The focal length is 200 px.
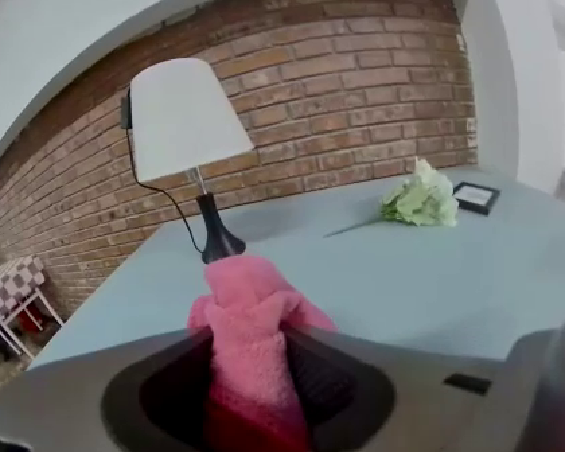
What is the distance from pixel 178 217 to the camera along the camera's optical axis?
0.696 m

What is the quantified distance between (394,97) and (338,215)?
0.455 m

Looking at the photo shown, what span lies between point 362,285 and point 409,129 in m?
0.607

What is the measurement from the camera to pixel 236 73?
0.514 meters

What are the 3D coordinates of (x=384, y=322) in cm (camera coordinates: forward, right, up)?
(21.7, 12.0, -10.8)

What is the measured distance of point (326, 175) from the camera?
2.174 feet

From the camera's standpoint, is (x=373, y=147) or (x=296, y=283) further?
(x=373, y=147)

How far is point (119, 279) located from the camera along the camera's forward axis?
366mm

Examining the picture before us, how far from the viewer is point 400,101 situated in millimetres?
572

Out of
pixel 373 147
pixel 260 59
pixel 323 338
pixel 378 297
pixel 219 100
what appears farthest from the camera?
pixel 373 147

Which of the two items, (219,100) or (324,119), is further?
(324,119)

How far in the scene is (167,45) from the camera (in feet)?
1.461

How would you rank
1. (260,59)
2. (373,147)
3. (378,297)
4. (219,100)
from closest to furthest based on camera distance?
(378,297)
(219,100)
(260,59)
(373,147)

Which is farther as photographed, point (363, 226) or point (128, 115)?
point (363, 226)

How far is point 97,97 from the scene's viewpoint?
473 millimetres

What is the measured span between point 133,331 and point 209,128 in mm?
329

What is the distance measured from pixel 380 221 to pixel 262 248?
0.250 meters

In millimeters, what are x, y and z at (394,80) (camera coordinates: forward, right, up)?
(544, 376, 450)

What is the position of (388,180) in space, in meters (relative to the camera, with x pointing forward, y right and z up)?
(0.635, 0.342, 0.142)

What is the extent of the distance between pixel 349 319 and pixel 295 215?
33.1 centimetres

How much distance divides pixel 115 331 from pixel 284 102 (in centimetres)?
69.6

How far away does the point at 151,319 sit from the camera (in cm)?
25.4

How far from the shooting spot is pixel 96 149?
55.3cm
